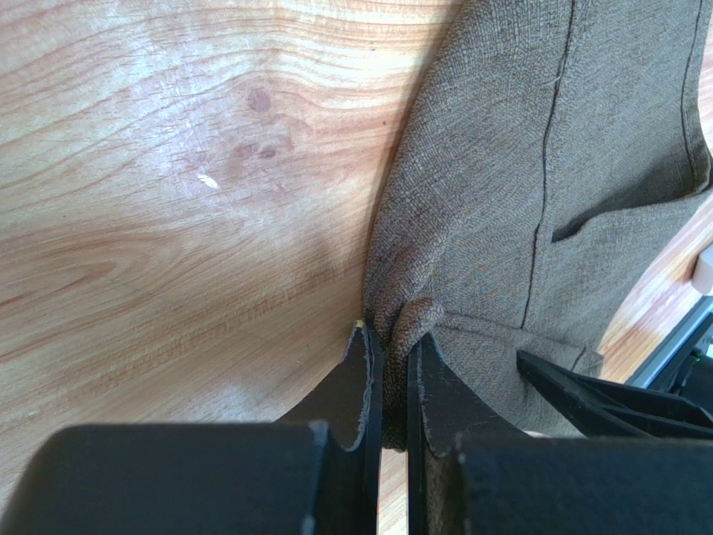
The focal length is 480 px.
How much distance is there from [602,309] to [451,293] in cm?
13.6

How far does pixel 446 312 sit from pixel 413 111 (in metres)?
0.073

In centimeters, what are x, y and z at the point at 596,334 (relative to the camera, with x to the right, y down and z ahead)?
(14.1, 3.9, 27.0)

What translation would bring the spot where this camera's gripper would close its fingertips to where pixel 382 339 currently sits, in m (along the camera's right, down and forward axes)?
(-0.006, -0.001, -0.019)

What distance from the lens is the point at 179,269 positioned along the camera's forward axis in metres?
0.109

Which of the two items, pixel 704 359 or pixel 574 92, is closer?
pixel 574 92

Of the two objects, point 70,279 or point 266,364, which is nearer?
point 70,279

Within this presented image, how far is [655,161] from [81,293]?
27.4cm

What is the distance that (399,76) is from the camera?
129 millimetres

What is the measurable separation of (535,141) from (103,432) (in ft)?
0.574

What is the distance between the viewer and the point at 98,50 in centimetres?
8.7

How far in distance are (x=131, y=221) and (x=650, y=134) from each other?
0.818ft

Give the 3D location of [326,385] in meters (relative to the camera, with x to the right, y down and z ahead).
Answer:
(-0.006, 0.023, 0.093)

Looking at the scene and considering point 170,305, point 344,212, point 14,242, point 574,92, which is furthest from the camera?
point 574,92

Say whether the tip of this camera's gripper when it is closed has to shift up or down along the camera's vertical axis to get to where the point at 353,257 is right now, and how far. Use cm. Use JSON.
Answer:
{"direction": "up", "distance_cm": 2.3}

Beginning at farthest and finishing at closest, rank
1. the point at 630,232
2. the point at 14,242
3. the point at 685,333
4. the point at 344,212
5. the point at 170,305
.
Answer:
the point at 685,333, the point at 630,232, the point at 344,212, the point at 170,305, the point at 14,242

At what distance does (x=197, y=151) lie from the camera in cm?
10.3

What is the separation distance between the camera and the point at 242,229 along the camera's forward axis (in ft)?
0.379

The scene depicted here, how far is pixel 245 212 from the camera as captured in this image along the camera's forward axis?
0.376 feet

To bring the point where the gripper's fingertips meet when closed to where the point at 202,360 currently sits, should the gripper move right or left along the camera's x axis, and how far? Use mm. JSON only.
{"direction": "left", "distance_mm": 50}

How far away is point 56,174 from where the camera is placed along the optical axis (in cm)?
8.9

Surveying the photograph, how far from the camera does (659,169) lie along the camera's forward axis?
256mm

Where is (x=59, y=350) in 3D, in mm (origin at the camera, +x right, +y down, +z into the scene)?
(-58, 16, 99)

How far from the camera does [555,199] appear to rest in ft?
0.650

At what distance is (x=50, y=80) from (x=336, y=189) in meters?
0.065

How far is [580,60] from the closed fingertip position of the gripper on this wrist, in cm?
12.5

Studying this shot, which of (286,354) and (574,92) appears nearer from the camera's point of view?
(286,354)
